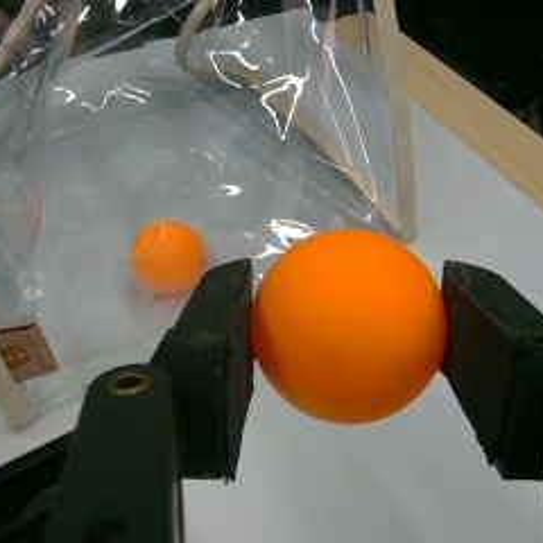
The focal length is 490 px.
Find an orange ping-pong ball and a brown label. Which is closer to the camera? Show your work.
Orange ping-pong ball: at (166, 245), depth ~ 25.8 cm
Brown label: at (19, 342), depth ~ 20.5 cm
Depths: 20.5 < 25.8
Closer to the camera: brown label
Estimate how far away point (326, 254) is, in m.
0.081
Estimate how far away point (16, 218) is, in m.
0.303
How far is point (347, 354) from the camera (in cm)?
7.4
